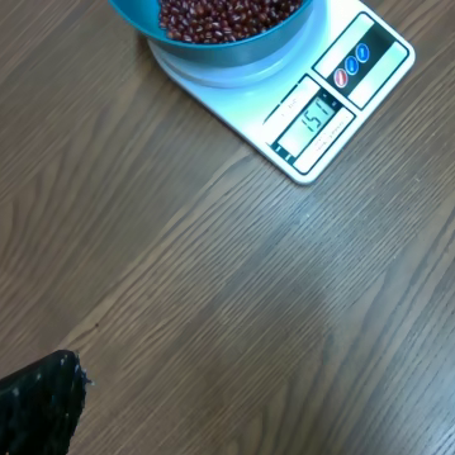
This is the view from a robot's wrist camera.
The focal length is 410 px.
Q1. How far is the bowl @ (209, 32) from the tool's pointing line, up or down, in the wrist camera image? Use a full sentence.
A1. In the end effector frame, the vertical misalignment between the approach axis and the bowl @ (209, 32) is 7.0 centimetres up.

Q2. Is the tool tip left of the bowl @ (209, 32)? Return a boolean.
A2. false

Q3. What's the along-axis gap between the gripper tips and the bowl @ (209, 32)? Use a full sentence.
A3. The forward offset of the bowl @ (209, 32) from the gripper's fingertips along the tool axis is 28.0 centimetres.

